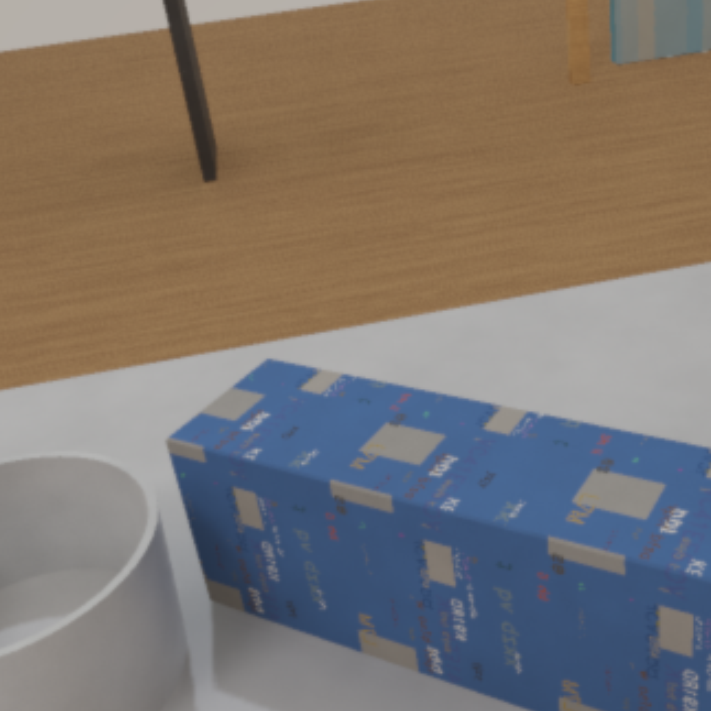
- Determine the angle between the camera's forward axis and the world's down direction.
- 61 degrees.
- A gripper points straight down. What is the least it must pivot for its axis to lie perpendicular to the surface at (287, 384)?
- 0 degrees.
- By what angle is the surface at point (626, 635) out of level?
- 90 degrees.
